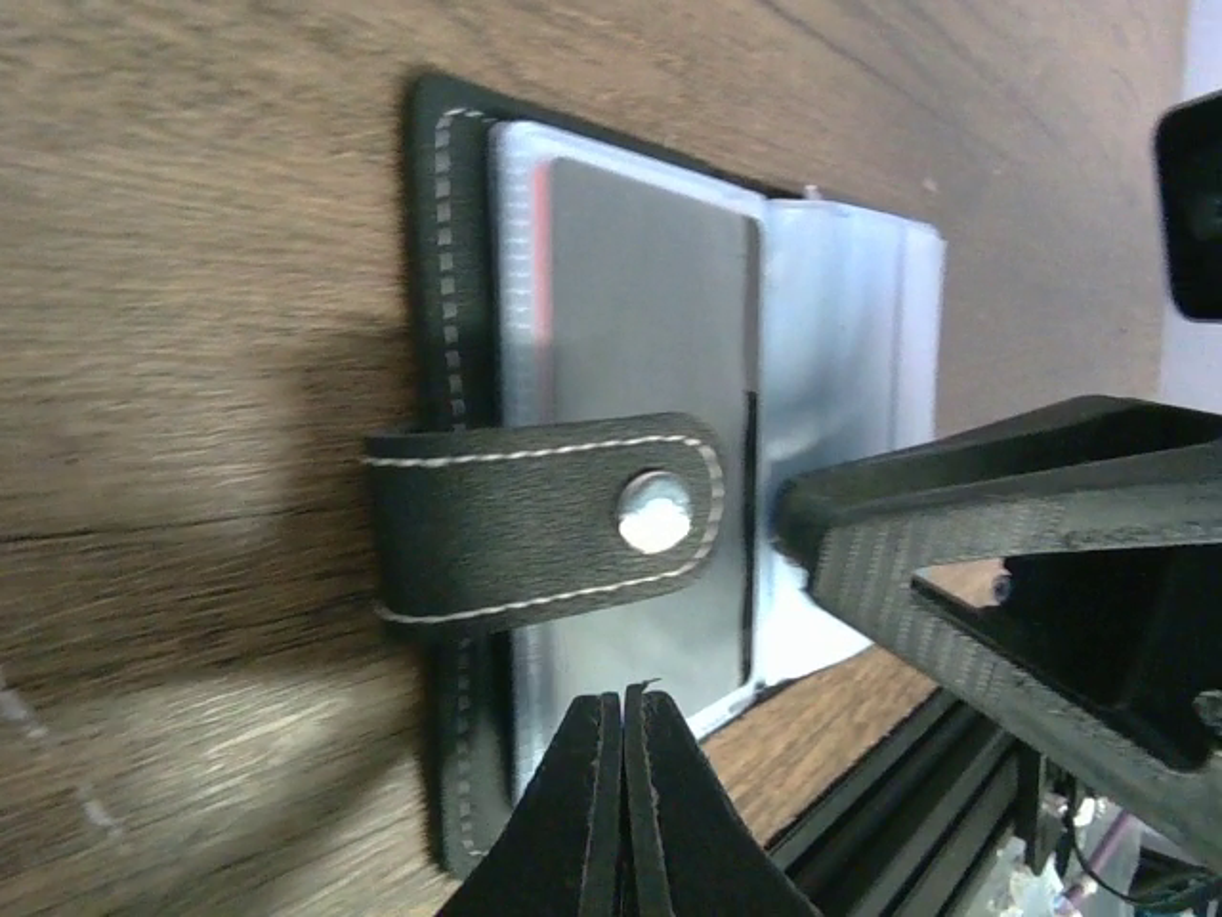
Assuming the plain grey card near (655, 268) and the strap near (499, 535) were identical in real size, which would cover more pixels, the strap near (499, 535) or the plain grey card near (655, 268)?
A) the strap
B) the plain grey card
A
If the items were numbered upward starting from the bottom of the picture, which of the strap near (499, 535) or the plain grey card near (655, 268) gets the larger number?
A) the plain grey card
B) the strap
A
